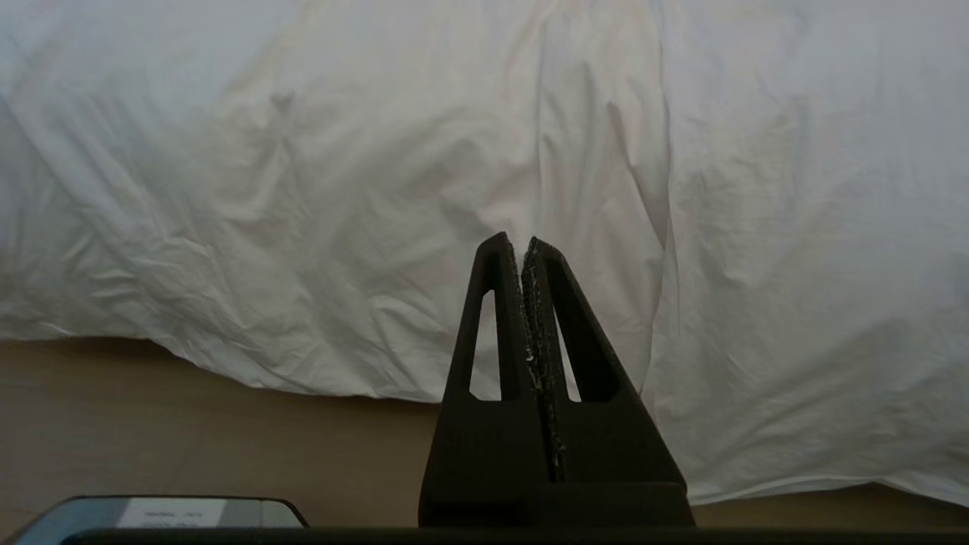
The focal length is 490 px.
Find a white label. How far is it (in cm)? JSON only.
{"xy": [153, 512], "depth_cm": 48.8}
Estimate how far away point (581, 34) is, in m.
0.461
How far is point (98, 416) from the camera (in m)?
0.848
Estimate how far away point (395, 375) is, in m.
0.586
